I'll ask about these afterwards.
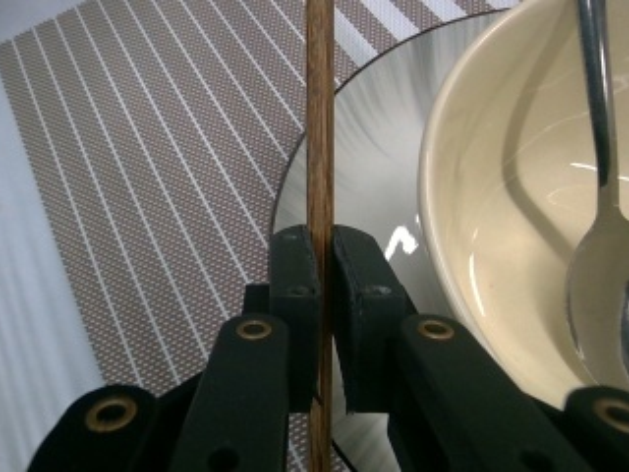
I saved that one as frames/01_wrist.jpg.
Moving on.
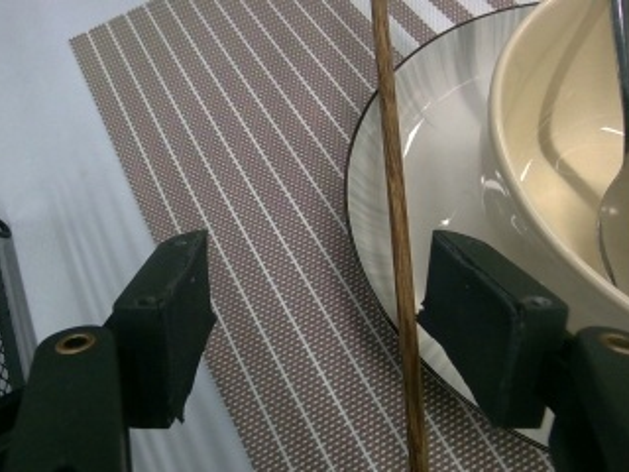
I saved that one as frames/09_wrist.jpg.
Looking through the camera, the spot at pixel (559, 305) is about 7.0 centimeters away.
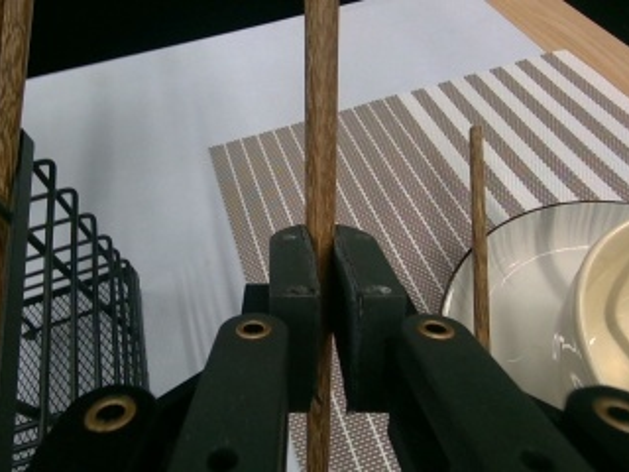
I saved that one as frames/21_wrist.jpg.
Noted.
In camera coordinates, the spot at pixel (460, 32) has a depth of 38.2 centimeters.
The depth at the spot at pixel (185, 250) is 26.4 centimeters.
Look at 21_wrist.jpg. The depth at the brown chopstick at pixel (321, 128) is 9.4 centimeters.
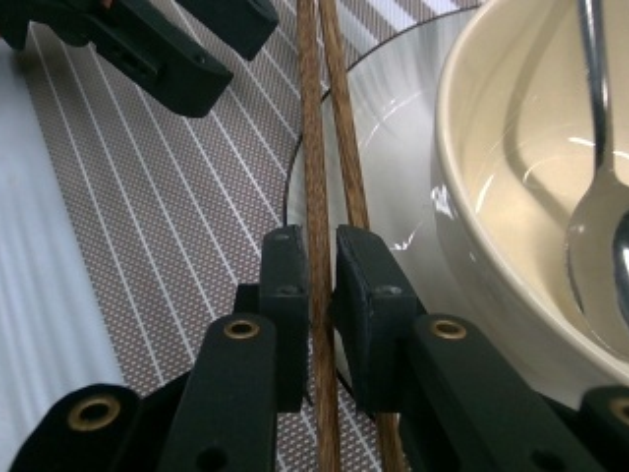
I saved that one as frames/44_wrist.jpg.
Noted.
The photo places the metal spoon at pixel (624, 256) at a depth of 12.1 centimeters.
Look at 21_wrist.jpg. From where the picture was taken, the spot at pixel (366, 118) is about 32.4 centimeters away.
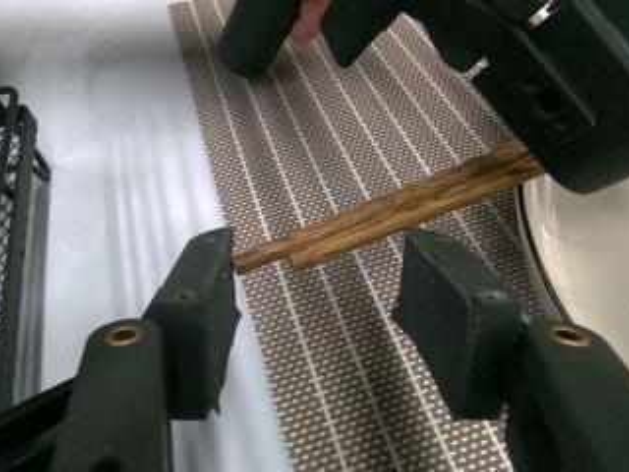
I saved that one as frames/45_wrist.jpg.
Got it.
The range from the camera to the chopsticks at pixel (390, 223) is 10.0 centimeters.
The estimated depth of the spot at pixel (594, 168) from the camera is 9.4 centimeters.
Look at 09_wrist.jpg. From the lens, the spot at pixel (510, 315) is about 7.1 centimeters away.
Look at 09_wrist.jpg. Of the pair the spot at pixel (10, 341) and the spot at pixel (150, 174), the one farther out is the spot at pixel (150, 174).
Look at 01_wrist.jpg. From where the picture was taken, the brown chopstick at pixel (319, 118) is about 8.9 centimeters away.
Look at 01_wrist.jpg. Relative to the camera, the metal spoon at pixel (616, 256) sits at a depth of 11.9 centimeters.
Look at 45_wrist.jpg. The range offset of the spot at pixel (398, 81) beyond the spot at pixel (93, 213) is 3.8 centimeters.
